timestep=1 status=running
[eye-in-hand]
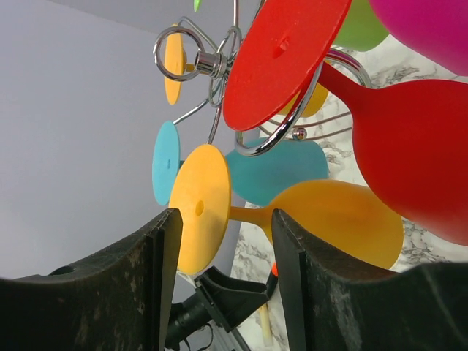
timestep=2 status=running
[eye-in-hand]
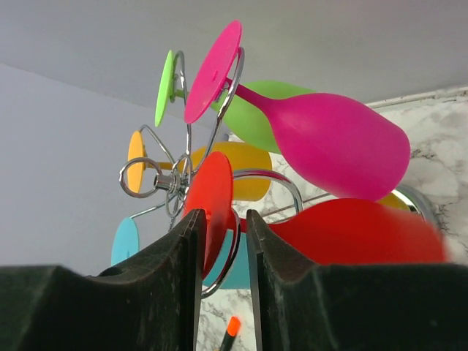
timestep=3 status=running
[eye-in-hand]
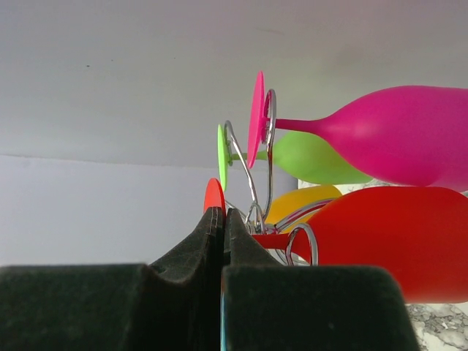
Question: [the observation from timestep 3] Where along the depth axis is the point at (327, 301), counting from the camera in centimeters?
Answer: roughly 3.0 centimeters

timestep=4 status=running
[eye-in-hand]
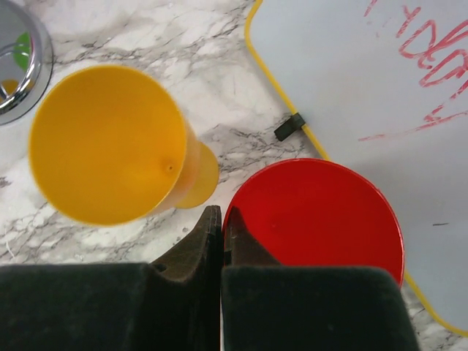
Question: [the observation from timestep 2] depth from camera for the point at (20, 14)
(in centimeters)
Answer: roughly 39.5 centimeters

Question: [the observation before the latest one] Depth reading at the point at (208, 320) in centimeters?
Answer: roughly 7.0 centimeters

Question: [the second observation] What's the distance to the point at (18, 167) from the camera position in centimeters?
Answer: roughly 65.9 centimeters

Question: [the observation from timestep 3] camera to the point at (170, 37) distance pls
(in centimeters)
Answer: roughly 27.1 centimeters

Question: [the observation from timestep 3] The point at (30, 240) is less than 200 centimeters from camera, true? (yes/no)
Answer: yes

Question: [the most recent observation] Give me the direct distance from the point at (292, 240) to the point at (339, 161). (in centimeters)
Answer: roughly 13.6 centimeters

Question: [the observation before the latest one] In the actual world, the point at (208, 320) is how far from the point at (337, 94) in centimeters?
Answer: roughly 39.1 centimeters

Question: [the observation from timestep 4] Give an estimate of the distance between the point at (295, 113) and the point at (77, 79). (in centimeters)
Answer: roughly 18.1 centimeters

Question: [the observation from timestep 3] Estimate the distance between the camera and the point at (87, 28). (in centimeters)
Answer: roughly 25.6 centimeters

